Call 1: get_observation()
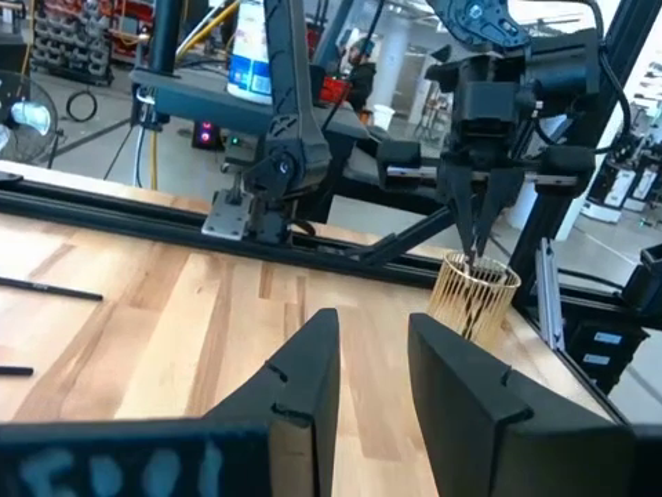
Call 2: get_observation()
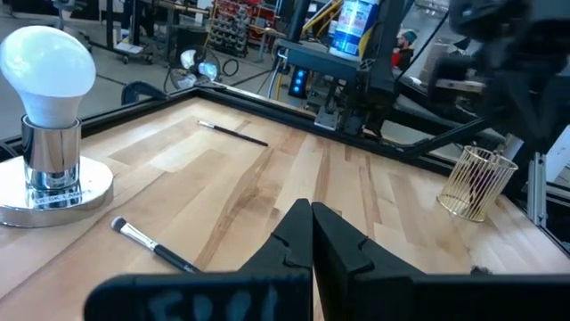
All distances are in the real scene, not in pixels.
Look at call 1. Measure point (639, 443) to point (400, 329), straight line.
0.471 m
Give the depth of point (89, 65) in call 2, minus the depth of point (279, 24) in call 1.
-0.267 m
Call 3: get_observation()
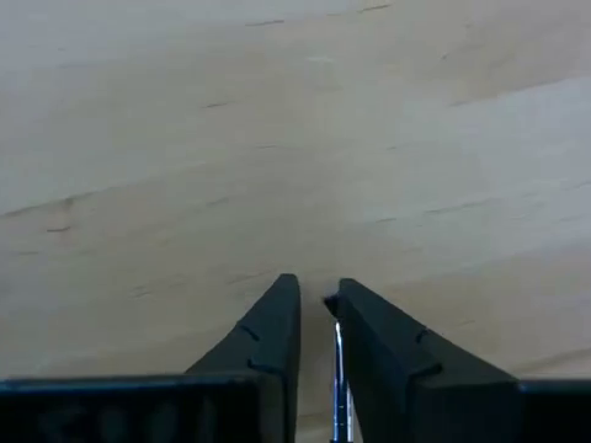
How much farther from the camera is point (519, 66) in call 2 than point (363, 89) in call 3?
0.190 m
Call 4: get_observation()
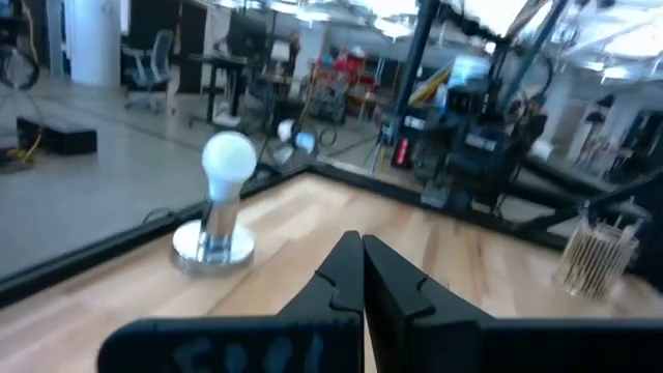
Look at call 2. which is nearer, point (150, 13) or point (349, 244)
Point (349, 244)
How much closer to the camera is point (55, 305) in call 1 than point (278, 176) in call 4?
0.158 m
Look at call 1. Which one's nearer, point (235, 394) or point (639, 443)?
Point (639, 443)
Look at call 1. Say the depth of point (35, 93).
2.711 m
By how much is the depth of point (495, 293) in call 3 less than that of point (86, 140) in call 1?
3.217 m
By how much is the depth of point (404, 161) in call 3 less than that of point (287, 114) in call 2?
0.551 m
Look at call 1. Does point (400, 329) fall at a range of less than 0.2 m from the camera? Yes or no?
No
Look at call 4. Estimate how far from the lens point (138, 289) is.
0.287 m
